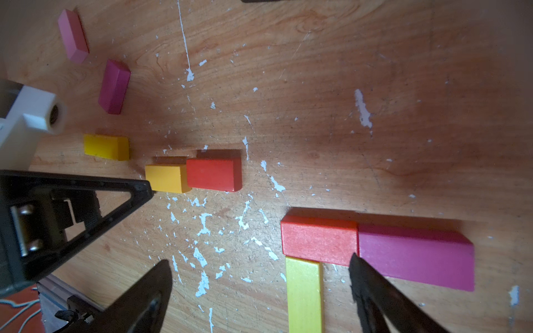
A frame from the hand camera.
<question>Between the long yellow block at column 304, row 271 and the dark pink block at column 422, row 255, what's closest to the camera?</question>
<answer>The dark pink block.</answer>
